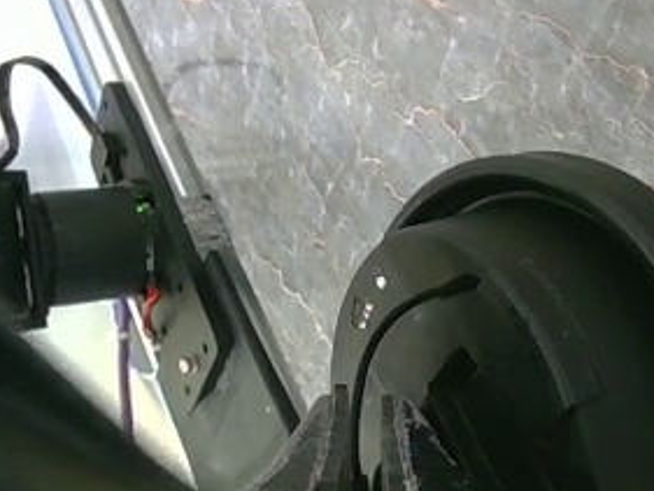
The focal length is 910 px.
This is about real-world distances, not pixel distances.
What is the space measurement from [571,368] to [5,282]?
39.2 centimetres

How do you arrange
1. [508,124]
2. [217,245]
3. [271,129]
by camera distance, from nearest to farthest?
[508,124]
[271,129]
[217,245]

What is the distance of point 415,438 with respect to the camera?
123mm

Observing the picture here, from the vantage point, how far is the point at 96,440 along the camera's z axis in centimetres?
15.6

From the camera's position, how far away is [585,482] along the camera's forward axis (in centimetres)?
10.7

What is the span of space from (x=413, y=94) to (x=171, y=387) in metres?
0.271

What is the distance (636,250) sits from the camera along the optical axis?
0.397 feet

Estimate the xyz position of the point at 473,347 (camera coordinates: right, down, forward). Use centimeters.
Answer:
(2.1, 1.4, 12.6)

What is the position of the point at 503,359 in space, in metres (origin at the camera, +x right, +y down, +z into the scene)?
(0.024, 0.015, 0.120)

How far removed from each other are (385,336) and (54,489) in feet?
0.190

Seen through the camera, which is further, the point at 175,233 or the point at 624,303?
the point at 175,233

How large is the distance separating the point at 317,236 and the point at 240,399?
117mm

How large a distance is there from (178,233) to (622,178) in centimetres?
37.1

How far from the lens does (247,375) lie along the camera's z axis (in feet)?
1.449

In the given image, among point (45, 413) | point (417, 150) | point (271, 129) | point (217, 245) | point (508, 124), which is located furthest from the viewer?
point (217, 245)

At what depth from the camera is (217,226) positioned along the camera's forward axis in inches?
17.95

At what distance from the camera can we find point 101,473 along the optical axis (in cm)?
15.0

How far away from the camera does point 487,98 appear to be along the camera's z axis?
279 mm

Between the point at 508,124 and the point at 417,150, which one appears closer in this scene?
the point at 508,124

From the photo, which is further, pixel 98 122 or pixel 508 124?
pixel 98 122

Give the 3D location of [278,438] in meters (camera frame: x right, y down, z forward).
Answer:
(-0.007, 0.026, 0.122)

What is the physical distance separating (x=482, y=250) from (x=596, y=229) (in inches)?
0.68

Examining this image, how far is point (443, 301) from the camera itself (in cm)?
13.3
